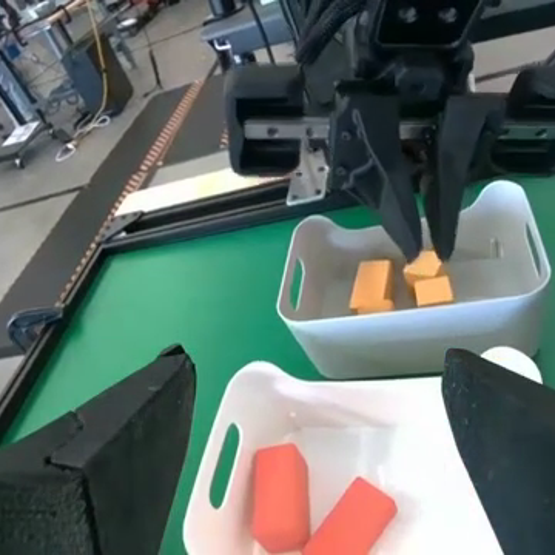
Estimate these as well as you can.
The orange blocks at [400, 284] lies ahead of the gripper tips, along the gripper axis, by 14.3 in.
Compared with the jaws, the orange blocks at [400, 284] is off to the right.
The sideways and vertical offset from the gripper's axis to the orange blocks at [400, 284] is 4.3 in to the right and 4.4 in down.
